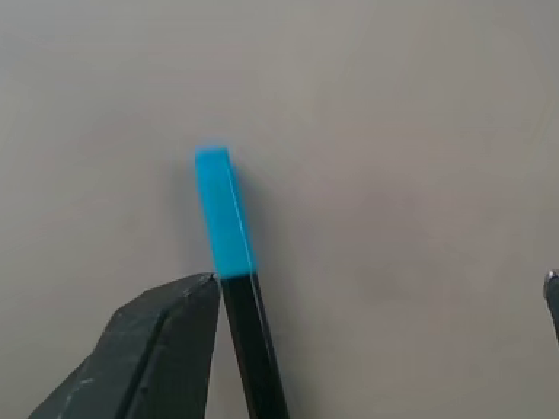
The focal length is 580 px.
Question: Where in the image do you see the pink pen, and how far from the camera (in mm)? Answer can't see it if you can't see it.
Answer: can't see it

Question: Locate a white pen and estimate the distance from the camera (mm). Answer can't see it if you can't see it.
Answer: can't see it

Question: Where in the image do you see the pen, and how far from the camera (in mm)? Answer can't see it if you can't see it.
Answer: (x=259, y=393), 152 mm

